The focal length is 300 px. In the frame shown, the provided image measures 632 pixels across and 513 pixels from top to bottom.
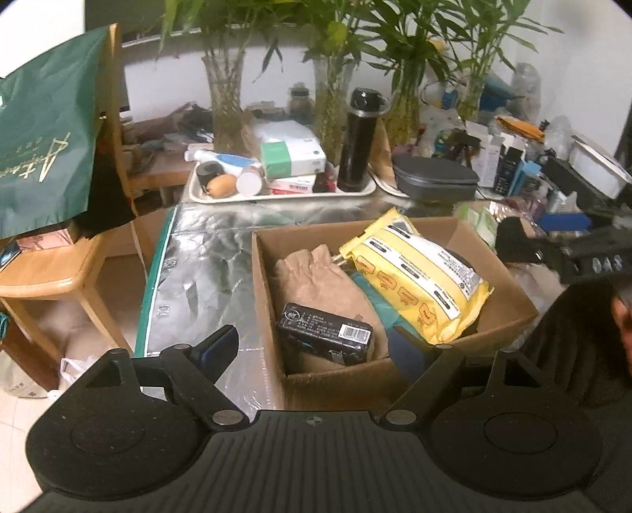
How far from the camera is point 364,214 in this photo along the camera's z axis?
2.000ft

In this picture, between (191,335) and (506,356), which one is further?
(191,335)

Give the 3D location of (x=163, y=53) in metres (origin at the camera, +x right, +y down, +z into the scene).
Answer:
(-0.601, -0.840, 0.831)

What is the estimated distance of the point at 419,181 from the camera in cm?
59.3

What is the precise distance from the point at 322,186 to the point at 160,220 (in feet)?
2.152

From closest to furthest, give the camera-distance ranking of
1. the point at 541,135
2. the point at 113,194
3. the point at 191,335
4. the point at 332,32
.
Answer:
the point at 191,335
the point at 332,32
the point at 113,194
the point at 541,135

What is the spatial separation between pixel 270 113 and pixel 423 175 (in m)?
0.645

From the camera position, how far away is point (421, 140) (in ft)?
2.740

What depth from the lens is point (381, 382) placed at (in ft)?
0.687

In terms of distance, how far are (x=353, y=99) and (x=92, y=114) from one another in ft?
1.915

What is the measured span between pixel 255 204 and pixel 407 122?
481mm

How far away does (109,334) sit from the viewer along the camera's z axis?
0.575 metres

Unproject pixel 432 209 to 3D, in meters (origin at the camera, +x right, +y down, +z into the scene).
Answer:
(0.284, -0.128, 0.652)

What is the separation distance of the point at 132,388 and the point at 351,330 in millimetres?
162

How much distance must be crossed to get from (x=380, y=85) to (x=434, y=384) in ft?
4.198

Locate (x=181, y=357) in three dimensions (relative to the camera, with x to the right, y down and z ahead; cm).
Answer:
(-4.4, 3.2, 8.8)

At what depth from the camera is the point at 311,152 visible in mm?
600

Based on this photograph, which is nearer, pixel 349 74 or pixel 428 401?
pixel 428 401

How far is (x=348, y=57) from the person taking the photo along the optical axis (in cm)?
56.4

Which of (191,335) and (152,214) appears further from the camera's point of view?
(152,214)

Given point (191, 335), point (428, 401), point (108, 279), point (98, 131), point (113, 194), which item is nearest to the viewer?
point (428, 401)

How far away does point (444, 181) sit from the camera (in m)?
0.595

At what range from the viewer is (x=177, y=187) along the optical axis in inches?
36.19
